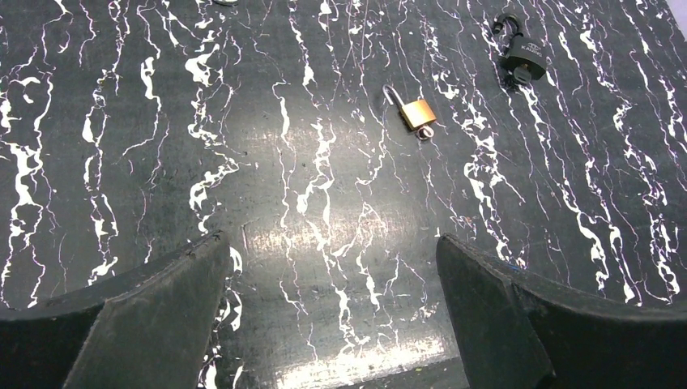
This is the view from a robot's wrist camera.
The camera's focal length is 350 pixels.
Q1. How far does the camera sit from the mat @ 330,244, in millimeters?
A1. Roughly 370 mm.

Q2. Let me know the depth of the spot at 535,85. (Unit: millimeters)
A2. Roughly 510 mm.

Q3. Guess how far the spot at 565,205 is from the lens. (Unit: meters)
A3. Roughly 0.458 m.

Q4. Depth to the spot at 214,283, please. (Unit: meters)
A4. Roughly 0.133 m.

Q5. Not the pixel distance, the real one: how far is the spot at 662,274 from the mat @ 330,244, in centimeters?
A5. Roughly 45.3 cm.

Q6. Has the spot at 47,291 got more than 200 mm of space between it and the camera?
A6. Yes.

